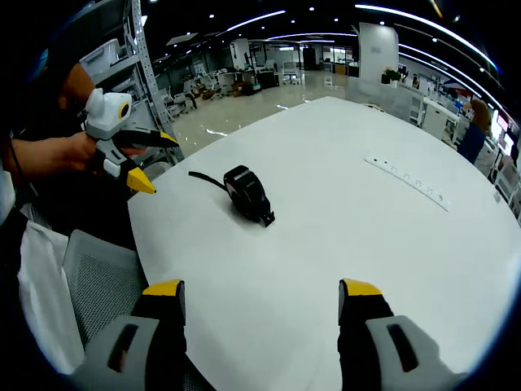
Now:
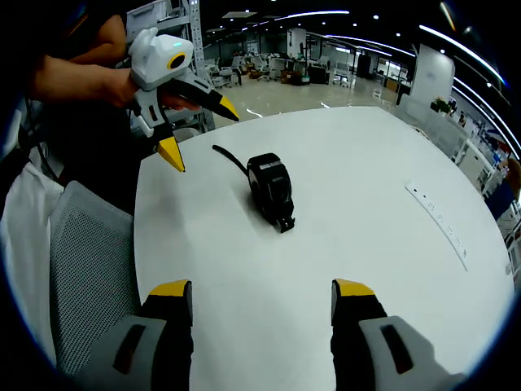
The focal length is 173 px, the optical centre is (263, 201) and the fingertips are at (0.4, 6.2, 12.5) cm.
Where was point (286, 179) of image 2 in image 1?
[258, 182]
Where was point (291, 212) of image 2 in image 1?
[268, 207]
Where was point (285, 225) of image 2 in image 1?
[267, 219]
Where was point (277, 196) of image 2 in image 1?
[254, 198]
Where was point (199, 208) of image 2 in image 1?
[192, 226]
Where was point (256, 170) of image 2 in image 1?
[232, 182]
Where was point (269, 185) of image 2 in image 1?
[245, 191]
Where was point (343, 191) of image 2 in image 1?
[310, 181]
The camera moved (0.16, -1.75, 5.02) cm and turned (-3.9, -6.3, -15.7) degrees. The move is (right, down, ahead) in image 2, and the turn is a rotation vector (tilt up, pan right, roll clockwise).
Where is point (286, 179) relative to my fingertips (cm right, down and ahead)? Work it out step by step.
Same point in image 1: (258, 182)
Lens distortion: small
Corrected for the turn = (258, 182) rotated by (3.9, 6.3, 15.7) degrees = (284, 172)
Parallax in y = 172 - 179 = -7 px, too small to triangulate
Depth by eye ~ 22.7 cm
Right of the camera = (x - centre x) * depth / focal length = (286 - 263) * 22.7 / 173 = 3.0 cm
Down from the camera = (y - centre y) * depth / focal length = (179 - 201) * 22.7 / 173 = -2.9 cm
From the fingertips = (right, down, depth) - fingertips = (3.0, -2.9, 22.7) - (0.4, 6.2, 12.5) = (2.6, -9.1, 10.2) cm
Would the fingertips close on that exact spot? no
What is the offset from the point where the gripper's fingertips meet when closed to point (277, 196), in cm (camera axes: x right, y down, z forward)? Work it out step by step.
Same point in image 1: (254, 198)
Lens distortion: small
Corrected for the turn = (254, 198) rotated by (3.9, 6.3, 15.7) degrees = (276, 187)
Parallax in y = 187 - 196 = -9 px, too small to triangulate
Depth by eye ~ 22.9 cm
Right of the camera = (x - centre x) * depth / focal length = (277 - 263) * 22.9 / 173 = 1.9 cm
Down from the camera = (y - centre y) * depth / focal length = (196 - 201) * 22.9 / 173 = -0.7 cm
From the fingertips = (right, down, depth) - fingertips = (1.9, -0.7, 22.9) - (0.4, 6.2, 12.5) = (1.5, -6.9, 10.4) cm
Would the fingertips close on that exact spot? no
